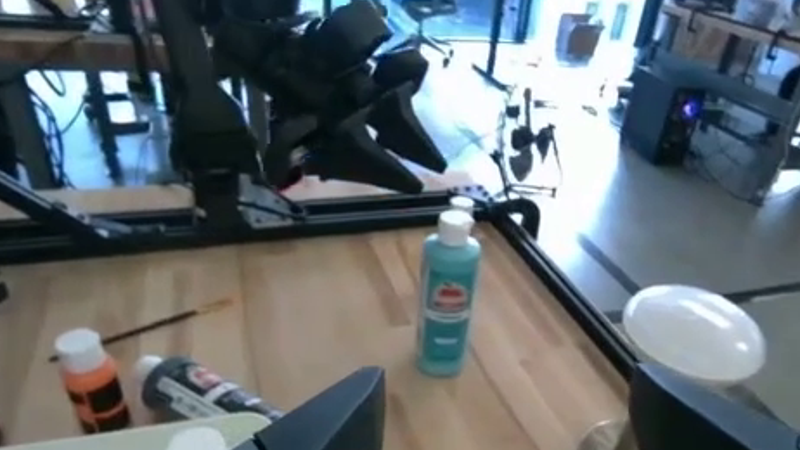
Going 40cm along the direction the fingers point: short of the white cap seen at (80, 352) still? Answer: Nope.
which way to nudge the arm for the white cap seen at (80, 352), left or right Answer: Left.
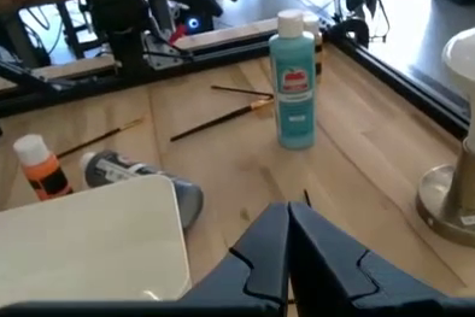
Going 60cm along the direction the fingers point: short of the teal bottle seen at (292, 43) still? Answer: Nope.
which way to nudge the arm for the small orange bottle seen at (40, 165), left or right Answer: Left.
